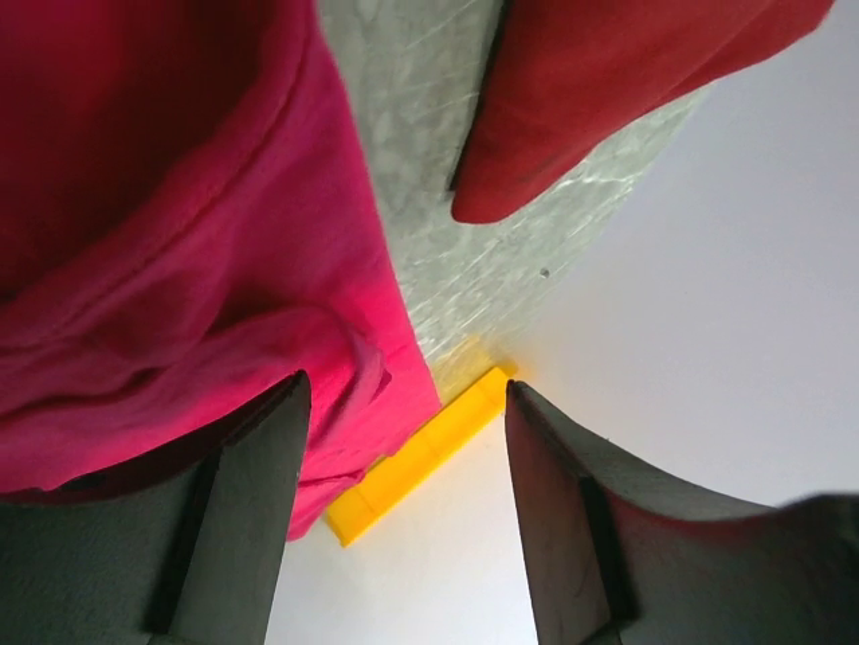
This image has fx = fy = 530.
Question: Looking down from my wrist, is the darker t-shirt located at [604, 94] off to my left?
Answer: No

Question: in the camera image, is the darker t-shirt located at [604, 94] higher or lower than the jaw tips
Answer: Higher

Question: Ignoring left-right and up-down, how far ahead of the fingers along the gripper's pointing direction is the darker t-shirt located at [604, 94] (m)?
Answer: Around 0.053 metres

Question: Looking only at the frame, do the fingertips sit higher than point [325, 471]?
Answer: Yes

